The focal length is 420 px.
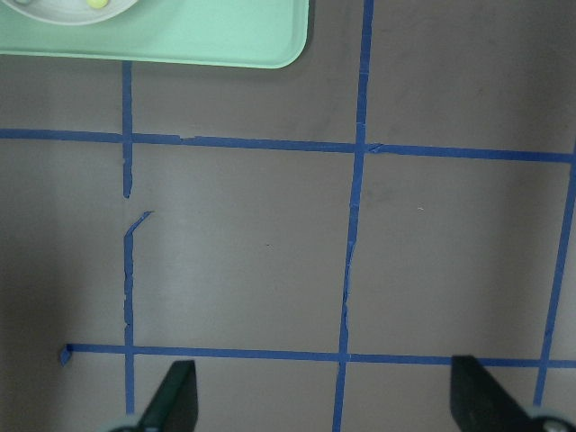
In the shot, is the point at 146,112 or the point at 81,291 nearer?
the point at 146,112

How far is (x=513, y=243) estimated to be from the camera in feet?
1.52

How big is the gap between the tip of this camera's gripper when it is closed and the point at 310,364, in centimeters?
34.1

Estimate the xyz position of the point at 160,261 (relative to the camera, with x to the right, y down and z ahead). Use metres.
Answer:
(-0.141, 0.048, 0.459)

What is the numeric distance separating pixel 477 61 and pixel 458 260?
0.21 meters

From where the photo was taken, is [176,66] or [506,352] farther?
[506,352]

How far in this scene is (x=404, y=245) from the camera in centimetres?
46.2

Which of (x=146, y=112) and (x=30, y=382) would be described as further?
(x=30, y=382)

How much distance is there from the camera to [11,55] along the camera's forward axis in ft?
1.38

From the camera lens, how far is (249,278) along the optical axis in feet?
1.52

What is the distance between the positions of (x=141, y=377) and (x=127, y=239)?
162mm

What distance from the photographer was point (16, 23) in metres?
0.41

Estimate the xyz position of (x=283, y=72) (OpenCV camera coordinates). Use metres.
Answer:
(-0.005, -0.149, 0.429)

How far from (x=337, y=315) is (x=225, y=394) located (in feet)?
0.53

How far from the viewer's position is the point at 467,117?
1.445 feet

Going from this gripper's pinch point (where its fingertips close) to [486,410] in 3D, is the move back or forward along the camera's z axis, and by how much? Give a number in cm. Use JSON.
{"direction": "back", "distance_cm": 4.2}

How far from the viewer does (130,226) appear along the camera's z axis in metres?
0.45

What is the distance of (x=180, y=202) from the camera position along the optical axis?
44.9 cm

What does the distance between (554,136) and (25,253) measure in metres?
0.59

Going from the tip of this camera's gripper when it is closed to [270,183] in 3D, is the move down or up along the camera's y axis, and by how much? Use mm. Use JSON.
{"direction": "up", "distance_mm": 95}

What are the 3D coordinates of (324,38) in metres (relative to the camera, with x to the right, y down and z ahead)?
(0.036, -0.182, 0.424)

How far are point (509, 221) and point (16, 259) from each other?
0.54m

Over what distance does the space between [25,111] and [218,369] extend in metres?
0.35

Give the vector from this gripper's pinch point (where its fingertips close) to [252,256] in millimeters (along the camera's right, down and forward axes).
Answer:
(-53, -15, 300)

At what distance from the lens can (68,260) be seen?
1.498ft
